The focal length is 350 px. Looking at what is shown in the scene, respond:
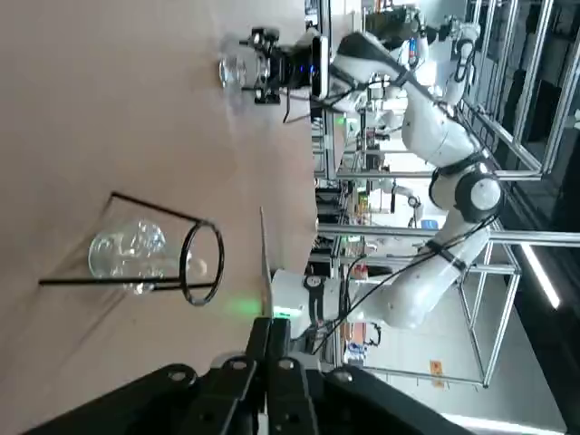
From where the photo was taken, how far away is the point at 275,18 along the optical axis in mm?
928

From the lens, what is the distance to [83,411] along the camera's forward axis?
8.7 centimetres

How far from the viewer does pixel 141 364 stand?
1.441ft

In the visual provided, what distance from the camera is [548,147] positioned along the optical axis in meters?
1.879

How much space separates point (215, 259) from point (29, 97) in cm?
38.6

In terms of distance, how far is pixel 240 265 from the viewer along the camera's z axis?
748mm

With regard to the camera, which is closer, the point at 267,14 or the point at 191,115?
the point at 191,115

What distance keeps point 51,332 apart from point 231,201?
1.359 feet

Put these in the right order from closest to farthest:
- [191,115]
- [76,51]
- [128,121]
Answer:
1. [76,51]
2. [128,121]
3. [191,115]

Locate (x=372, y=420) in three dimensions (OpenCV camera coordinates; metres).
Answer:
(0.021, 0.051, 0.089)

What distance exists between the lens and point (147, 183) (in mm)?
441

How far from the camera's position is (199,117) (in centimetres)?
56.2

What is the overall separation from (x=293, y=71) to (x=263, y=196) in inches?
11.95

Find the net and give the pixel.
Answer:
(263, 254)

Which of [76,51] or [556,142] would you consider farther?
[556,142]

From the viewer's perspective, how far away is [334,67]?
30.12 inches

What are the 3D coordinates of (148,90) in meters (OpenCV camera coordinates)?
(-0.178, -0.165, 0.435)

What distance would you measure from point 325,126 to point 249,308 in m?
1.489
